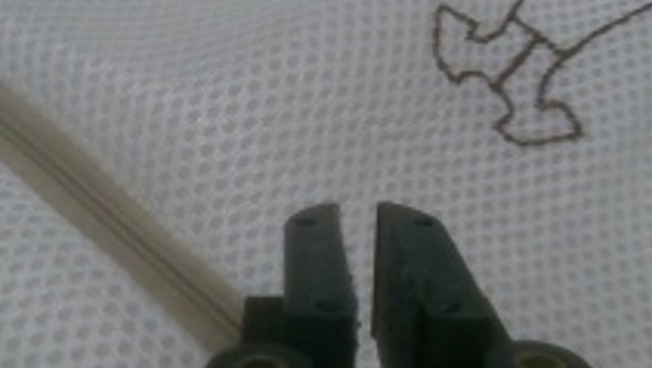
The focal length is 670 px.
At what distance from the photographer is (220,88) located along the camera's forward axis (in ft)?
0.540

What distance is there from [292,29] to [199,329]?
81mm

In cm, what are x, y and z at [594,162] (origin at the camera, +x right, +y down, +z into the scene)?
(6.5, -0.5, 16.6)

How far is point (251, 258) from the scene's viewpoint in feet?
0.485

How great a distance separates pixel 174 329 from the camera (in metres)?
0.140

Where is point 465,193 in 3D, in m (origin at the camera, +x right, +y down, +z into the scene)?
(0.033, 0.002, 0.161)

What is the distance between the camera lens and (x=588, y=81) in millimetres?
176

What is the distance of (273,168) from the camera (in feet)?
0.518

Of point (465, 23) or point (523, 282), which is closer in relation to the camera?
point (523, 282)

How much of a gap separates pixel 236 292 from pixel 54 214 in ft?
0.151

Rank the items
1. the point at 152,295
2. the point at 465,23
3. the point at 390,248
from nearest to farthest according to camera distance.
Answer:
1. the point at 390,248
2. the point at 152,295
3. the point at 465,23

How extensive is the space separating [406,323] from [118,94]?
10.8cm

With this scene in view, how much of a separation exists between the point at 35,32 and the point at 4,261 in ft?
0.212

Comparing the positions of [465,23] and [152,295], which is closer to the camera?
[152,295]

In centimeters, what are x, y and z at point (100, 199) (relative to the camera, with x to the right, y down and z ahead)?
(-5.2, 0.4, 15.2)

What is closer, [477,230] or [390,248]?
[390,248]

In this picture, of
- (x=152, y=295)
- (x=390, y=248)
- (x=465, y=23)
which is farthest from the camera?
(x=465, y=23)

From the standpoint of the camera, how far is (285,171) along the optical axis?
158 millimetres

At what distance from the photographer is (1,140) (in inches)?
6.23

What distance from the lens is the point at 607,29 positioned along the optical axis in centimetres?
18.4

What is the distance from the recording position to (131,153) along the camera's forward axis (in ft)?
0.515
